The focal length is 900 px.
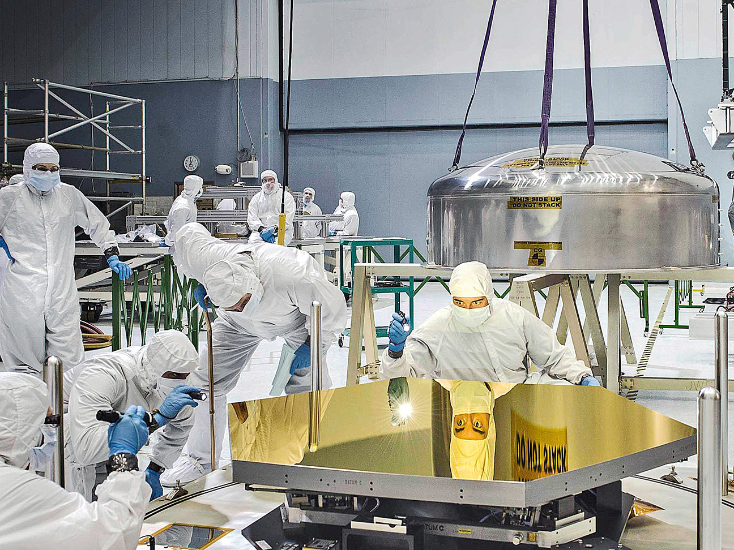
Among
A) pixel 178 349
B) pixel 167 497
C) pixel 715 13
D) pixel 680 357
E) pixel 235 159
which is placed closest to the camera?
pixel 167 497

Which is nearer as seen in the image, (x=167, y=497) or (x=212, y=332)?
(x=167, y=497)

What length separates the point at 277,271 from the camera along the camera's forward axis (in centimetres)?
447

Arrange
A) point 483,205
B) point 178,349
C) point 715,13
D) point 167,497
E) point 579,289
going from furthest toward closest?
point 715,13, point 579,289, point 178,349, point 167,497, point 483,205

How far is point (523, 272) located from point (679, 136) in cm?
1191

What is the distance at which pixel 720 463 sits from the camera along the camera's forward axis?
1519mm

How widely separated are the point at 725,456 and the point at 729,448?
6.15 ft

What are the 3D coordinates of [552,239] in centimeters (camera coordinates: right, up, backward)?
(49, 10, -237)

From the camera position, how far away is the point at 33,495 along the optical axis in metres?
1.72

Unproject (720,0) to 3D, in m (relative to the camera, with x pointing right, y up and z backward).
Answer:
(5.24, 4.07, -13.27)

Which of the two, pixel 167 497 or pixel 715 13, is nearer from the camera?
pixel 167 497

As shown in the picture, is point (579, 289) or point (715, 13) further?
point (715, 13)

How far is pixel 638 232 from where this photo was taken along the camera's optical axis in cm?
237

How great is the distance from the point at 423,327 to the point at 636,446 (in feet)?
5.83

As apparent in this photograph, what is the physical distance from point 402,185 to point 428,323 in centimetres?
1139

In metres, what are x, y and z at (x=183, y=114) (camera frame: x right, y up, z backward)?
(-3.16, 2.78, -15.75)

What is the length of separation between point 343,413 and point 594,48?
1258cm

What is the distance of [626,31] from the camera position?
14.1 meters

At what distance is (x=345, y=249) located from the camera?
9.91 meters

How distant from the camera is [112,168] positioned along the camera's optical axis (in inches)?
624

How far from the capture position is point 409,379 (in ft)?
11.9

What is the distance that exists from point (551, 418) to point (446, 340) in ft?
4.07

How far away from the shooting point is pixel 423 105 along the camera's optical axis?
15.1m
